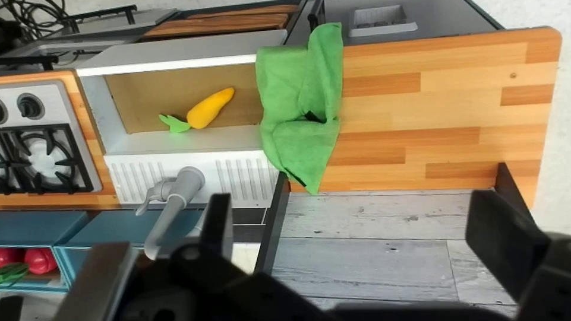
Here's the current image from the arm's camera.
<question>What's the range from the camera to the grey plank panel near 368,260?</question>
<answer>The camera's distance to the grey plank panel near 368,260 comes out to 58.6 centimeters.</answer>
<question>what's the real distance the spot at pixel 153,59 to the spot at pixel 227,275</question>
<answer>From the spot at pixel 153,59 to the spot at pixel 227,275 it is 68.8 centimeters.</answer>
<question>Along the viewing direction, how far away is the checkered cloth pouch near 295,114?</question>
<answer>This photo doesn't show any checkered cloth pouch.</answer>
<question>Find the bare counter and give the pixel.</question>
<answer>451,76</answer>
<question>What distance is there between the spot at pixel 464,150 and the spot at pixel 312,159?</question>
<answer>Between the spot at pixel 464,150 and the spot at pixel 312,159, the distance is 22.8 centimeters.</answer>
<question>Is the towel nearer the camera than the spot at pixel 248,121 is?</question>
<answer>Yes</answer>
